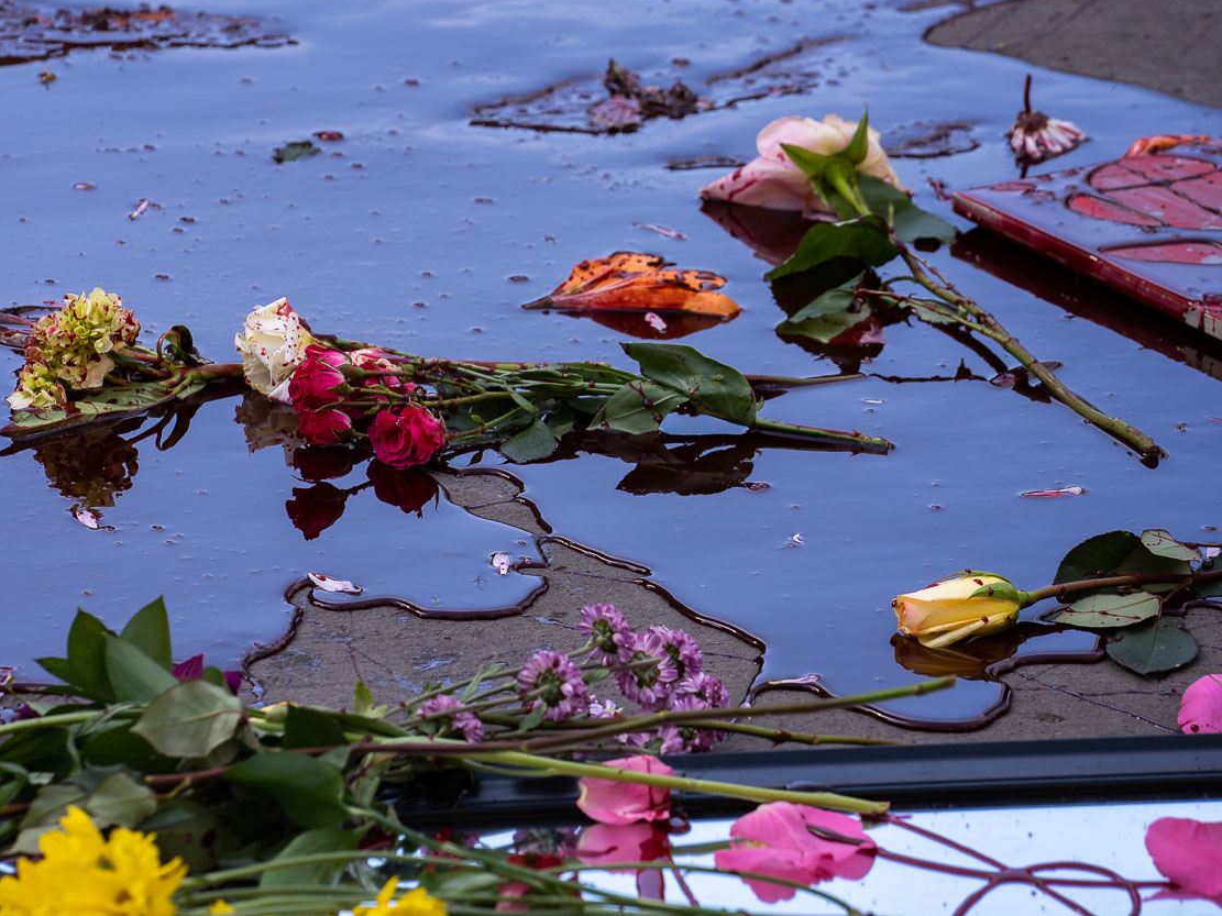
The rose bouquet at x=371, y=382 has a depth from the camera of 76.8 cm.
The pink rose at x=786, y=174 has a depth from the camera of 99.2 cm.
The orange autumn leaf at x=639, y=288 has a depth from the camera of 90.9 cm.
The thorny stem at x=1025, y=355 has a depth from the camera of 83.6 cm.
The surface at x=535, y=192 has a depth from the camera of 103.1 cm.
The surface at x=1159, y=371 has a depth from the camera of 86.2 cm.
